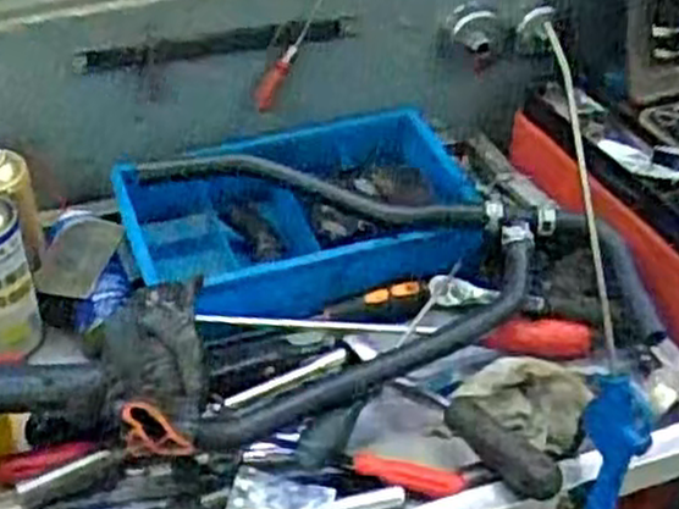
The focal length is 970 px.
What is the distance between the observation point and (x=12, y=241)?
32.84 inches

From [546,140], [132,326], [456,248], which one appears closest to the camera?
[132,326]

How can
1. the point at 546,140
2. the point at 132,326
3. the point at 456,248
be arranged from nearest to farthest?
1. the point at 132,326
2. the point at 456,248
3. the point at 546,140

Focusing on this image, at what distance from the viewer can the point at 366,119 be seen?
1.086 meters

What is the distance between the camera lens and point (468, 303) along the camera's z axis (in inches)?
39.22

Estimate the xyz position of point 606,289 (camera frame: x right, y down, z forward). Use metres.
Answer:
(0.254, 0.033, 0.944)

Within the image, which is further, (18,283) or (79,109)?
(79,109)

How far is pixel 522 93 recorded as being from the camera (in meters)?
1.235

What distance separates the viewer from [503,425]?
0.864 m

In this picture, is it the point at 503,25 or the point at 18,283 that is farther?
the point at 503,25

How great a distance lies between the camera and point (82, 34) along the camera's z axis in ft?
3.050

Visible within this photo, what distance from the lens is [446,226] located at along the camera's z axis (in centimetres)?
99.8

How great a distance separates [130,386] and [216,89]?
0.417 metres

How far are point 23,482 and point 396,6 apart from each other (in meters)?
0.624

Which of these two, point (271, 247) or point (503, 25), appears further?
point (503, 25)

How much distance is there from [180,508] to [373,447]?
18.0 centimetres

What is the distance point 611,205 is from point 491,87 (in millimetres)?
308

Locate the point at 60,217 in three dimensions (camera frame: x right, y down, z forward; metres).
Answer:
(-0.292, -0.038, 1.003)

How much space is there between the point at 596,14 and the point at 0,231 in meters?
0.724

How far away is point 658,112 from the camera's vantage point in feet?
3.680

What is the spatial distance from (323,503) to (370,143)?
17.02 inches

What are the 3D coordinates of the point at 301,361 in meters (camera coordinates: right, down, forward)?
(-0.036, 0.099, 0.907)

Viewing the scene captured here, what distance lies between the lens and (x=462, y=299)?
99.1 centimetres
